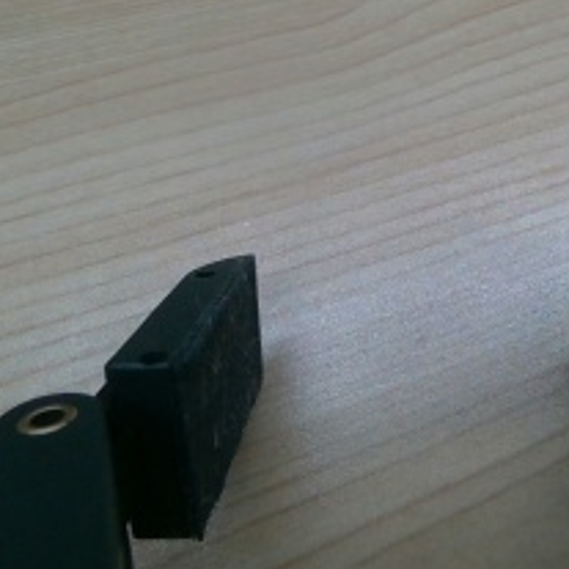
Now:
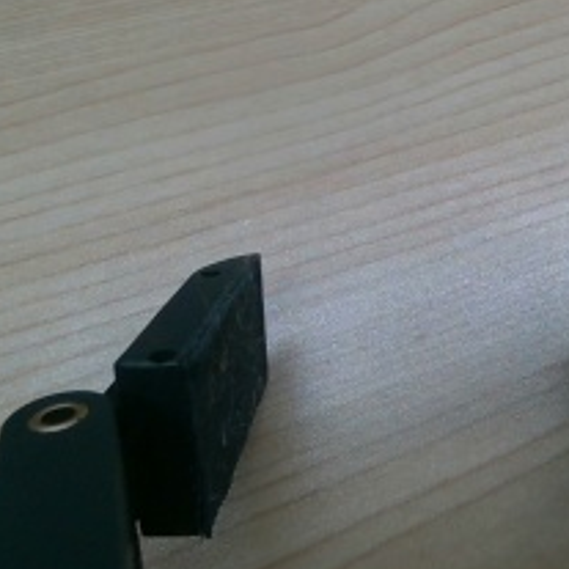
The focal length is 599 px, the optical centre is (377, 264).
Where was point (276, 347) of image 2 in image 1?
[275, 350]
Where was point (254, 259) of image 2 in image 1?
[248, 260]
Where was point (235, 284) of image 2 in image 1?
[228, 285]
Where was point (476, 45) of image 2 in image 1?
[477, 45]
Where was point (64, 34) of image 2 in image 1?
[61, 33]
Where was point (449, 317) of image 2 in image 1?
[450, 320]
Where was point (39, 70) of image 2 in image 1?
[36, 69]
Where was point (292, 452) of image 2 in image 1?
[293, 456]
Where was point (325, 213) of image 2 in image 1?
[325, 214]
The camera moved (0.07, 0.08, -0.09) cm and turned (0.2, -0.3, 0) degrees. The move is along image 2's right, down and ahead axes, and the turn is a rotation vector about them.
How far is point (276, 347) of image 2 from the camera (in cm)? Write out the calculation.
In image 1: (275, 350)
Lens distortion: small
Corrected for the turn = (275, 350) rotated by (-0.2, 0.3, 0) degrees = (278, 352)
Shift in y = 352 - 347 = 5 px, too small to triangulate
Estimated depth ≈ 11.4 cm
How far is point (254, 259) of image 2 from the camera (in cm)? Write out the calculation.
In image 1: (248, 260)
Lens distortion: small
Corrected for the turn = (248, 260) rotated by (-0.2, 0.3, 0) degrees = (251, 262)
Shift in x = 251 - 254 = -3 px, too small to triangulate
Estimated depth ≈ 9.3 cm
